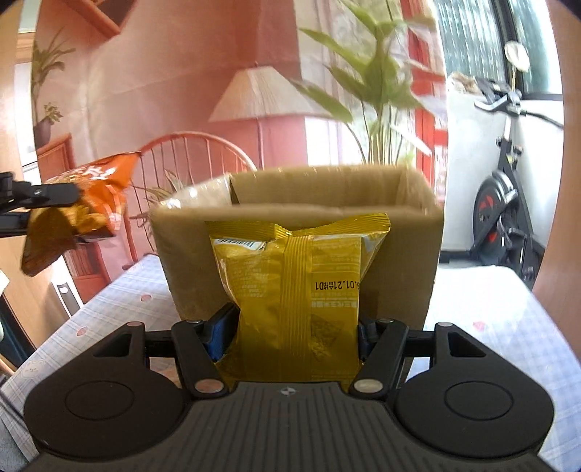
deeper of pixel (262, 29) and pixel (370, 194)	pixel (262, 29)
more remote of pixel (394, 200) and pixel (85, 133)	pixel (85, 133)
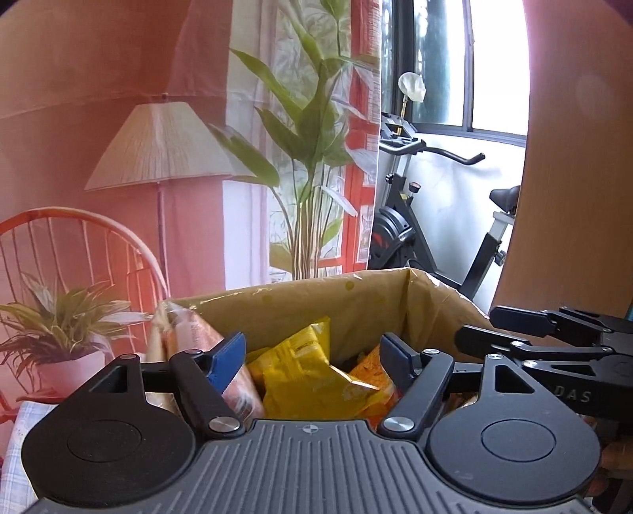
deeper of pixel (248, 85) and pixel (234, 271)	pixel (234, 271)
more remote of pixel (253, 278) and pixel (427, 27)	pixel (427, 27)
